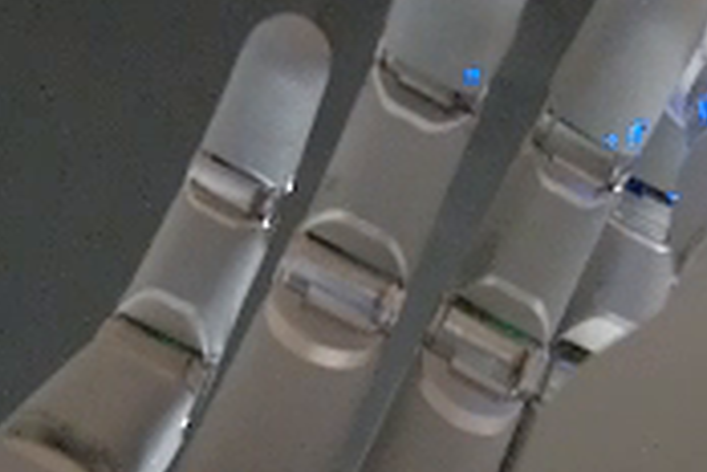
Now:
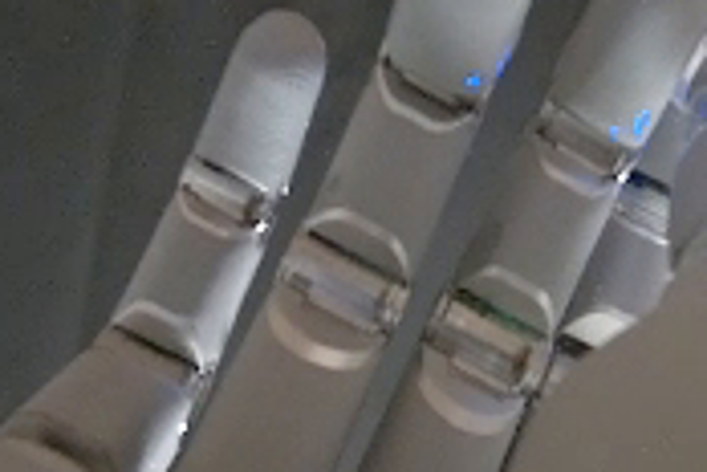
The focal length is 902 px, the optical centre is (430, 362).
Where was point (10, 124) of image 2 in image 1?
[173, 140]
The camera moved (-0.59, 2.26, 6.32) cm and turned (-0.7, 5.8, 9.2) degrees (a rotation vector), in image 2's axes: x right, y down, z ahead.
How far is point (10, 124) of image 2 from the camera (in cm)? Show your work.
Same point in image 1: (173, 140)
Lens distortion: small, but non-square pixels can throw off triangulation
Estimated depth ~ 65.3 cm
